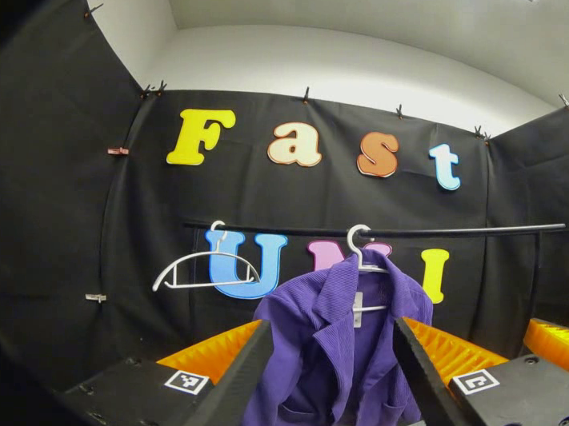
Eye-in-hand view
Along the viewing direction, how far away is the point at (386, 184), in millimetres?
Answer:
The camera is 1057 millimeters from the point at (386, 184).
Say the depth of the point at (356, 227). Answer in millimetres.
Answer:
Close to 488 millimeters.
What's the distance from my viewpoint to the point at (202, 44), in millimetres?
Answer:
It's 1805 millimeters away.
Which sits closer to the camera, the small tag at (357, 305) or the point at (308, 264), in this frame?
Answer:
Pretty sure it's the small tag at (357, 305).
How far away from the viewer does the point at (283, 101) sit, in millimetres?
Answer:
I'd say 1167 millimeters.
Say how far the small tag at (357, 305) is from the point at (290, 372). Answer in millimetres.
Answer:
212 millimeters or so.
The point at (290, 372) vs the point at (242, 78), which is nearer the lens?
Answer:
the point at (290, 372)
